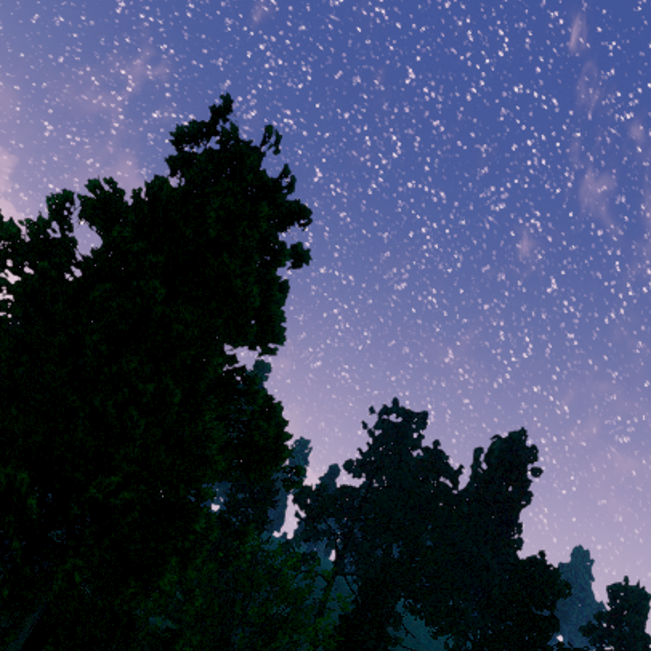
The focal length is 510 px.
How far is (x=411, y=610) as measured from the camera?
223ft

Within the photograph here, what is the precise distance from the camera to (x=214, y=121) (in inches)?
723

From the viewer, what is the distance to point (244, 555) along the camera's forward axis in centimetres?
1307

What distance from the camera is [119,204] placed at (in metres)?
14.5

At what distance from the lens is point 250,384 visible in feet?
49.8

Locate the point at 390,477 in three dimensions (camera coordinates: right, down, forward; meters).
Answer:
(9.35, 22.50, 76.43)

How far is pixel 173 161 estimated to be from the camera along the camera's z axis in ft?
61.0

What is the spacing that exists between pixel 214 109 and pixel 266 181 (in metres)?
3.12

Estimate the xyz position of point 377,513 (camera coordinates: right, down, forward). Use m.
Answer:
(7.54, 28.28, 77.13)

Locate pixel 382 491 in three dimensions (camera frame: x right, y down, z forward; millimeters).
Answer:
(7982, 24088, 74642)

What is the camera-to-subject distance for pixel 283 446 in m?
20.3

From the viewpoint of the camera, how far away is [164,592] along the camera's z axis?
17800mm

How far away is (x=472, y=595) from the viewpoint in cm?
7651
